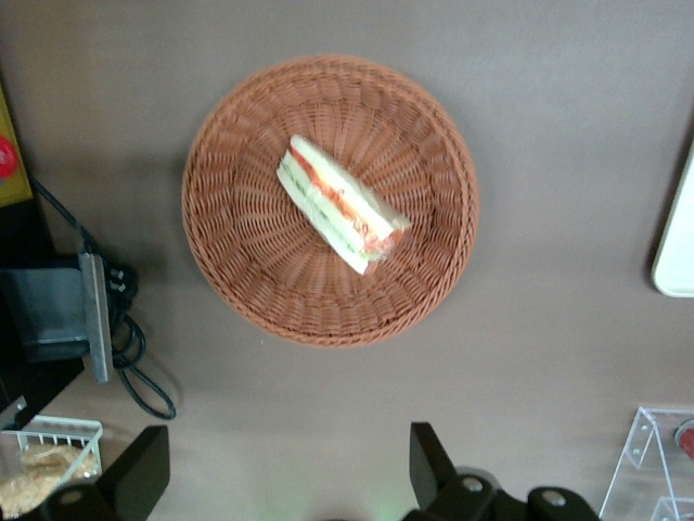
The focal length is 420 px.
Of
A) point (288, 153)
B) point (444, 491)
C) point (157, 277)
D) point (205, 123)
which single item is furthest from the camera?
point (157, 277)

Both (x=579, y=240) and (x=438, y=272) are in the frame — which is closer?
(x=438, y=272)

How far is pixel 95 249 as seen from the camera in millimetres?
491

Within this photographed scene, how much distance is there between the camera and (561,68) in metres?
0.41

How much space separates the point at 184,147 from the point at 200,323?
0.22 m

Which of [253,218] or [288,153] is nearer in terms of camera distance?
[288,153]

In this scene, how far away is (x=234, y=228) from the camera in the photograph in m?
0.47

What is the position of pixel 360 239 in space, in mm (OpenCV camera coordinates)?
(9, -22, 349)

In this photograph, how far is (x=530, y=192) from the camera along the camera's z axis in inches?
17.88

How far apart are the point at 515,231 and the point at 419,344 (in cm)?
17.9

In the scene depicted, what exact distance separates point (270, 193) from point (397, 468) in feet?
1.42

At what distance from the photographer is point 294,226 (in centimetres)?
45.9

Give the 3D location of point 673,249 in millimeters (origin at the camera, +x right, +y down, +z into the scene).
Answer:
(361, -19, 466)

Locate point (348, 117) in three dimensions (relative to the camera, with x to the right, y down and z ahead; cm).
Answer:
(-0.1, -14.7, 41.7)

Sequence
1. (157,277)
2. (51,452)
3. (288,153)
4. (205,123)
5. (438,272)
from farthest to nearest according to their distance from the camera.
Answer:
(51,452), (157,277), (438,272), (288,153), (205,123)

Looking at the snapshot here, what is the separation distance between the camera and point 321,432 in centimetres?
59.0

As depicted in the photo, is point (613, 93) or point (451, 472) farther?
point (613, 93)

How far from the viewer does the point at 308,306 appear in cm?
48.9

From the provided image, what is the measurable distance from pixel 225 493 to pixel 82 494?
0.63 meters

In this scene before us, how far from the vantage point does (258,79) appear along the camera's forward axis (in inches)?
14.52

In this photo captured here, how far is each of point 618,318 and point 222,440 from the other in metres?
0.55

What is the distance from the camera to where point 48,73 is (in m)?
0.43

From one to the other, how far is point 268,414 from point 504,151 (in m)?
0.45
